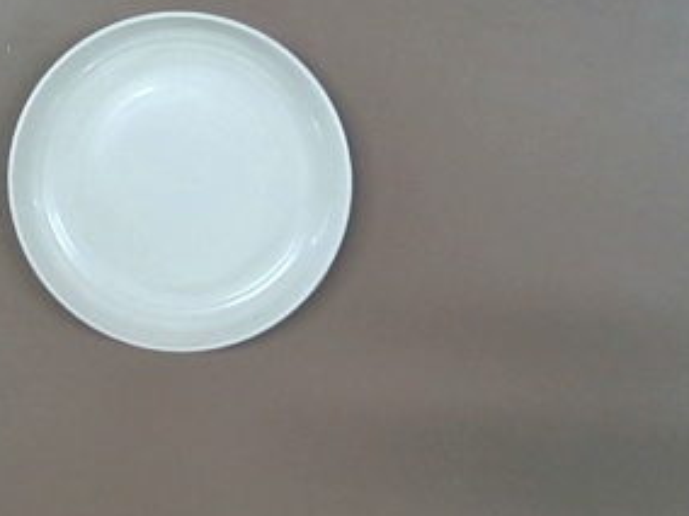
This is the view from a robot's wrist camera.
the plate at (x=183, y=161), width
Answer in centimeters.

I'd say 19.8 centimeters.

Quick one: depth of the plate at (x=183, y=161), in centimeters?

Looks like 55.9 centimeters.

